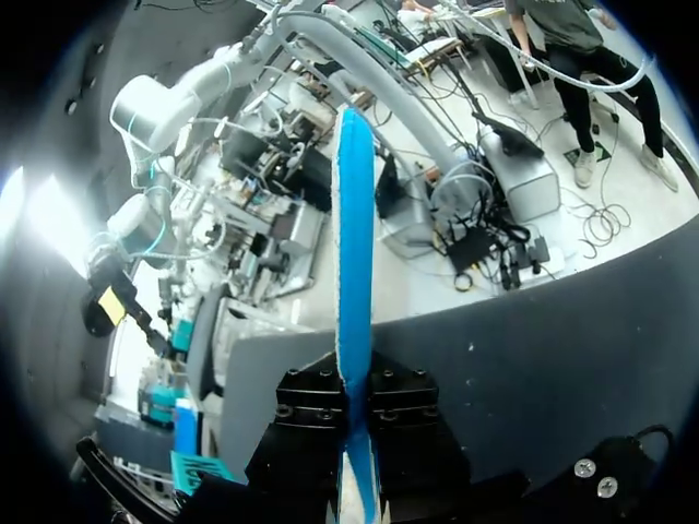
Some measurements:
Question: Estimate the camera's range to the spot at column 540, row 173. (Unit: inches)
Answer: approximately 21.3 inches

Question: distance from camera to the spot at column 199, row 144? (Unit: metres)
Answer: approximately 3.765 metres

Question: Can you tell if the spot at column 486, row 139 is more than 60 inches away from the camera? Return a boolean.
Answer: false

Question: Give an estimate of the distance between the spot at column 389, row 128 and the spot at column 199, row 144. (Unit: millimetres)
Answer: approximately 4434 millimetres

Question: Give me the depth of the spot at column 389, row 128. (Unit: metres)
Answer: approximately 2.110 metres

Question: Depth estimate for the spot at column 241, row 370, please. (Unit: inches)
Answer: approximately 19.1 inches

